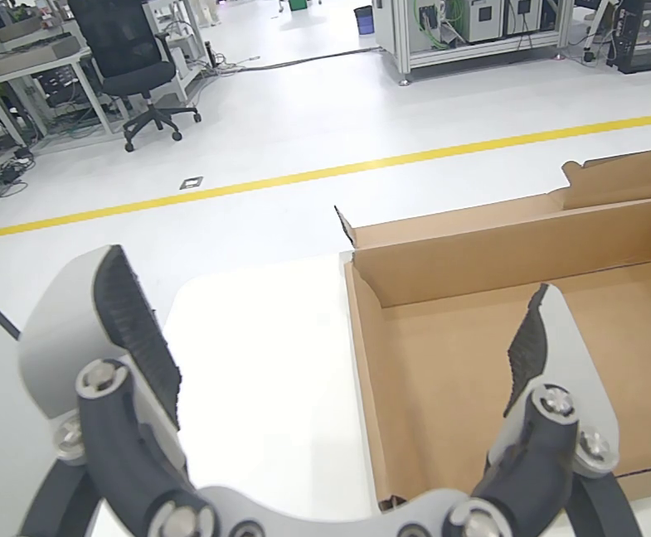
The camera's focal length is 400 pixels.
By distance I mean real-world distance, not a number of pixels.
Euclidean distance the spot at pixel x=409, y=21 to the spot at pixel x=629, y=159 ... 9 ft
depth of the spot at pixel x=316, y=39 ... 14 ft
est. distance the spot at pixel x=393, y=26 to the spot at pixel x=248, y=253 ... 7 ft
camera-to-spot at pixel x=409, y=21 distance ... 9 ft
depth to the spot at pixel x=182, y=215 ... 7 ft
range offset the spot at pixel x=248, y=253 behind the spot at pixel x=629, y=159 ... 4 ft
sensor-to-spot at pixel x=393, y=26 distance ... 9 ft
